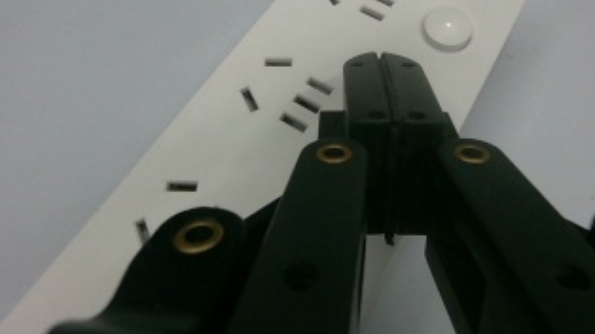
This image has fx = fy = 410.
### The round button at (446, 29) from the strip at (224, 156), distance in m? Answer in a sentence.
The Euclidean distance from the round button to the strip measures 0.076 m.

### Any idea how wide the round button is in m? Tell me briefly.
The breadth of the round button is about 0.015 m.

